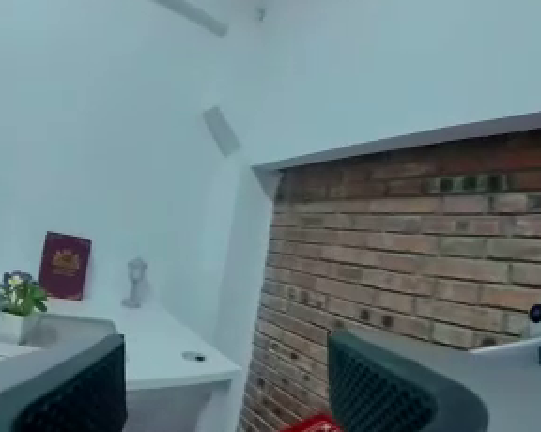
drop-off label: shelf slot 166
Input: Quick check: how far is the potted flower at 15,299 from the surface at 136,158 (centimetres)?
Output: 72.7
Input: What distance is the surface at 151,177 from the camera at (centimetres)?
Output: 105.3
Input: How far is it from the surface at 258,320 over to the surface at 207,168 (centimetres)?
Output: 70.4
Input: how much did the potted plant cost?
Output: i can't tell what it cost from a photo.
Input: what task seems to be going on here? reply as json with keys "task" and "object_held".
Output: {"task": "unclear, the gripper is just open near a white desk", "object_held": null}
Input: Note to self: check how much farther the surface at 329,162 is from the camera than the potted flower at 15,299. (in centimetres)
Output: 67.5
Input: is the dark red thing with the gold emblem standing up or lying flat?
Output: it's standing upright, leaning against the wall.
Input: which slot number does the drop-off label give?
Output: slot 166
